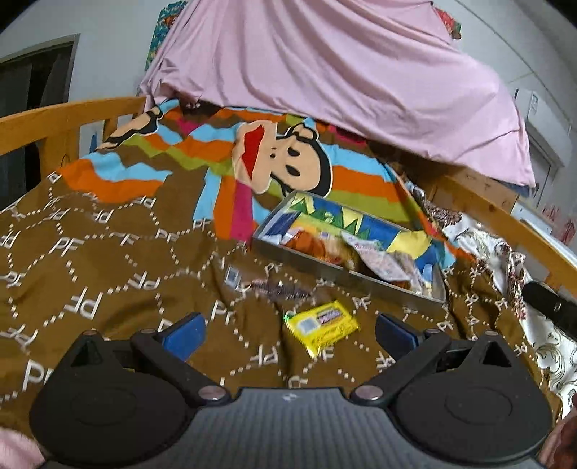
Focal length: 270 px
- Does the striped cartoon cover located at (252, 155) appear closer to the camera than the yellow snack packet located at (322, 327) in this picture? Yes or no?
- No.
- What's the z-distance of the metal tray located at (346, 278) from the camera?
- 43 cm.
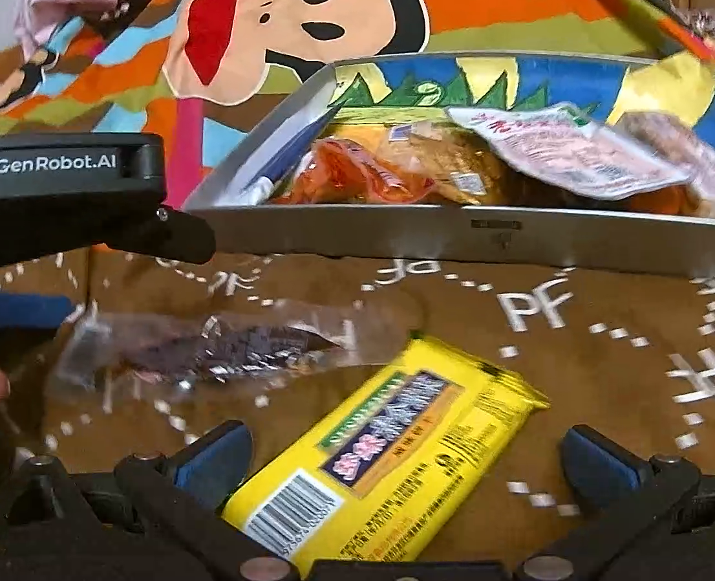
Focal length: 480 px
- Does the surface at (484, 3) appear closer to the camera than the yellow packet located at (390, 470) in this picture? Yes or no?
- No.
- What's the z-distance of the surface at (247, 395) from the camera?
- 17 cm.
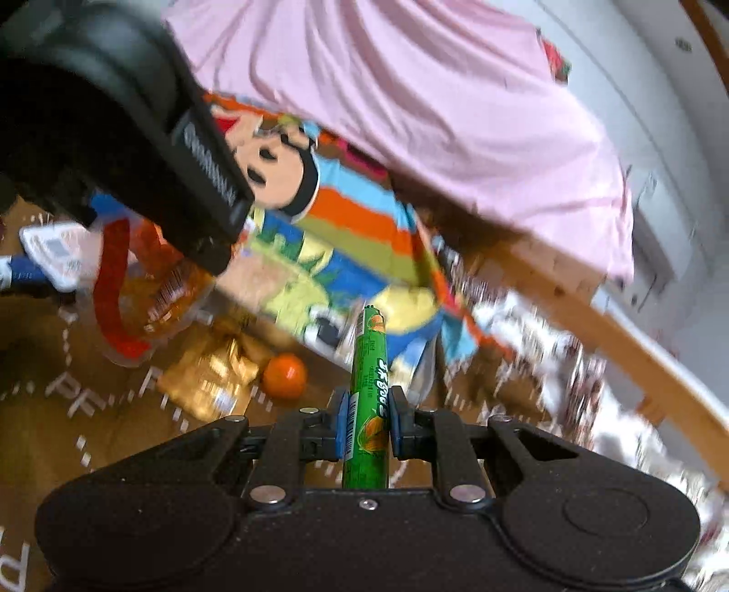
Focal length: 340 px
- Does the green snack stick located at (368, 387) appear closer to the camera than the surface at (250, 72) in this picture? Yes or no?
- Yes.
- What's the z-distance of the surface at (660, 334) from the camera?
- 184 cm.
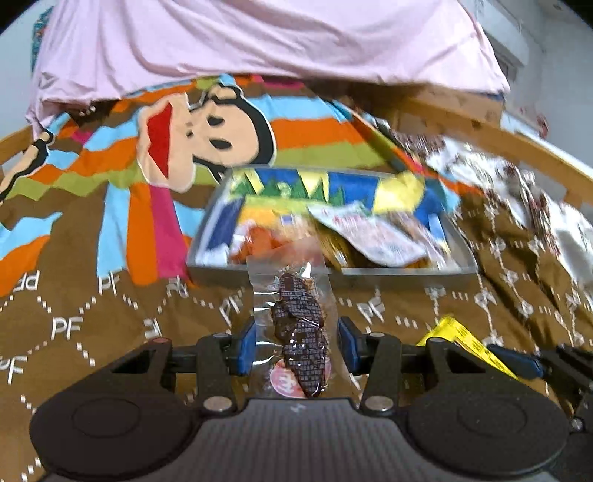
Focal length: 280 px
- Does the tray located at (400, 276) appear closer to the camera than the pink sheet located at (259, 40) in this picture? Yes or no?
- Yes.
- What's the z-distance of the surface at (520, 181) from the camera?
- 40 cm.
